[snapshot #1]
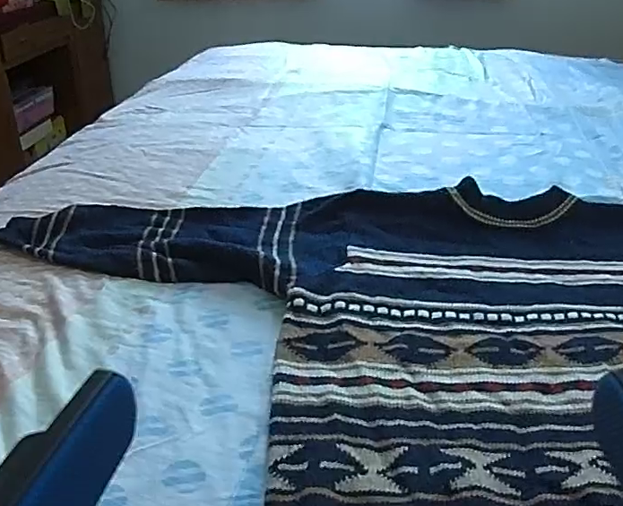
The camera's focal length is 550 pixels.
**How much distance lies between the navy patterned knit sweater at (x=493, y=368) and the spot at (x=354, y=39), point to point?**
2167 millimeters

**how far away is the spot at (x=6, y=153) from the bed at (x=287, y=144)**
1565 millimeters

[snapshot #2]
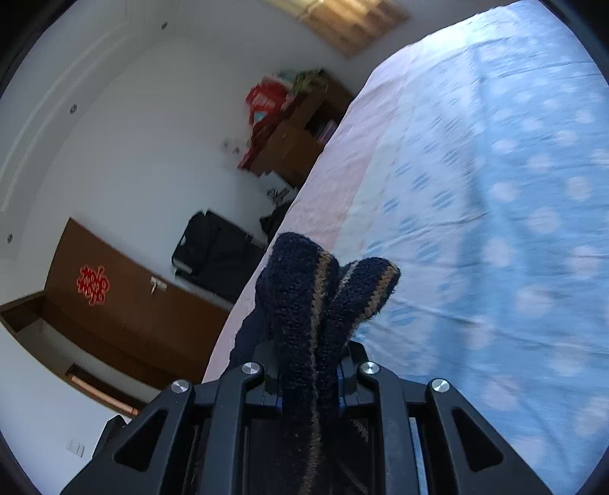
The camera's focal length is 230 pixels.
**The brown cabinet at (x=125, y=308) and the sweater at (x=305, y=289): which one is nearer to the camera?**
the sweater

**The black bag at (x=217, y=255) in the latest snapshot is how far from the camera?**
1859 millimeters

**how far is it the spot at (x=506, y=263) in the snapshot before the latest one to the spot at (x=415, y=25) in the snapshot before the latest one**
1978 millimeters

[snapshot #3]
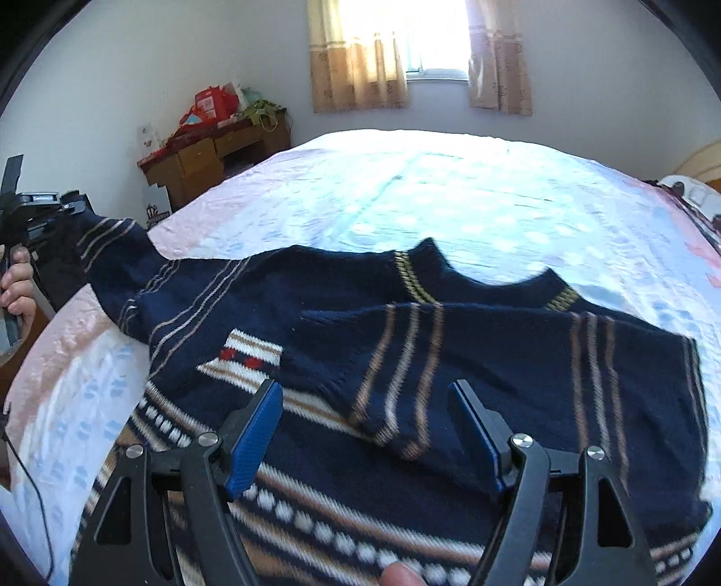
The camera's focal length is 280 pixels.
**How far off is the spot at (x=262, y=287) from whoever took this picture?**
268 millimeters

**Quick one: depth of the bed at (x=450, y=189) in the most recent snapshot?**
425 millimeters

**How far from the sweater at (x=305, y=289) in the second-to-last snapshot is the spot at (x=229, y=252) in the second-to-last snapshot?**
1908 millimeters

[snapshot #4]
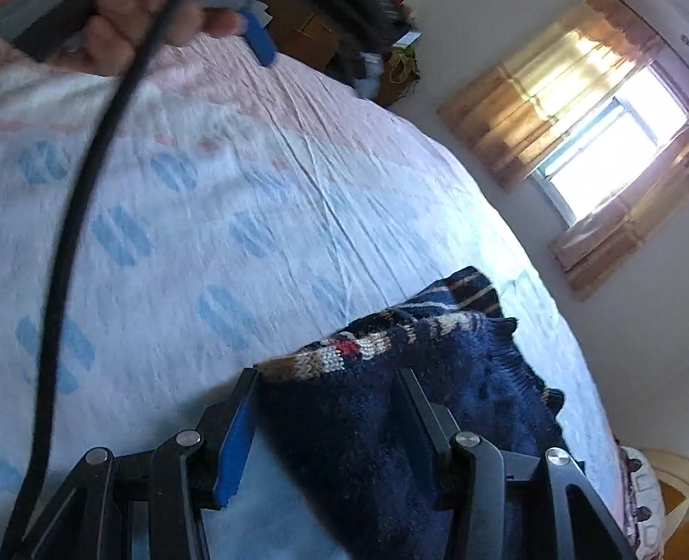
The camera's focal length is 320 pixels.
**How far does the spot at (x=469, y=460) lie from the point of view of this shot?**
64 millimeters

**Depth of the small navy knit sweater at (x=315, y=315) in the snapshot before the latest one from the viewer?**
227 millimeters

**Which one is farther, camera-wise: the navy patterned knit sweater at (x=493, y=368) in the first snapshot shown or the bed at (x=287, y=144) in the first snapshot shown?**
the bed

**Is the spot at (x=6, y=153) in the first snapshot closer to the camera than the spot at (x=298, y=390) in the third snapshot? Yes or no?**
no

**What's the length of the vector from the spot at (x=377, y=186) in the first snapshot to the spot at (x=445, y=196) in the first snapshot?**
116 millimeters

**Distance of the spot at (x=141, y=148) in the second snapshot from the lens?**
1567 millimeters

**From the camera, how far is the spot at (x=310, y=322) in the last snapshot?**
159 millimeters

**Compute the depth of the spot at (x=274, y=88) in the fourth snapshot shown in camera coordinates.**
323 millimeters

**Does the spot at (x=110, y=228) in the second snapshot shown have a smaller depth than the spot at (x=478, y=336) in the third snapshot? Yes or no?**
no

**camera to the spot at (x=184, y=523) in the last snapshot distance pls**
42 millimeters

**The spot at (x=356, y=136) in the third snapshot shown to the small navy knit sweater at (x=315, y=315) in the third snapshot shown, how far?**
991 millimeters

